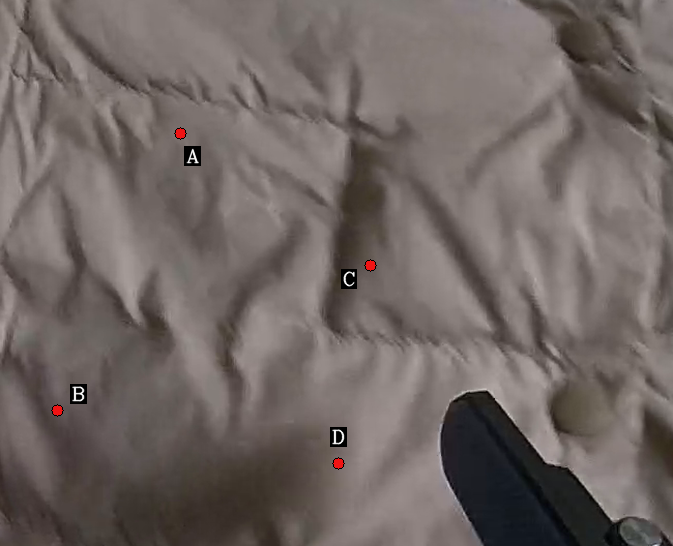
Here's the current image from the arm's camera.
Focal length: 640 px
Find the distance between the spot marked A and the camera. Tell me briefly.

Maybe 0.171 meters.

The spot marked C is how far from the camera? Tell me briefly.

Estimated at 0.165 meters.

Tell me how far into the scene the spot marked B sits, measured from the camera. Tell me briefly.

About 0.160 meters from the camera.

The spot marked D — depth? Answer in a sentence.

The spot marked D sits about 0.154 meters away.

